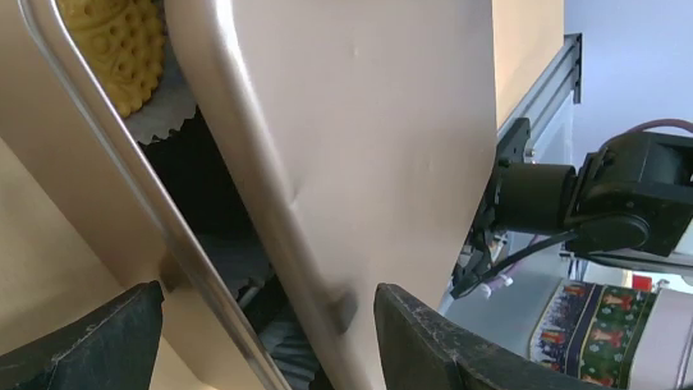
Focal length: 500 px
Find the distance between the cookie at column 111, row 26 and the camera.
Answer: It's 143 millimetres away.
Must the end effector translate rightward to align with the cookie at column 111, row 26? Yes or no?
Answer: No
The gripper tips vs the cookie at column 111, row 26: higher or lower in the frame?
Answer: In the frame, the gripper tips appear lower than the cookie at column 111, row 26.
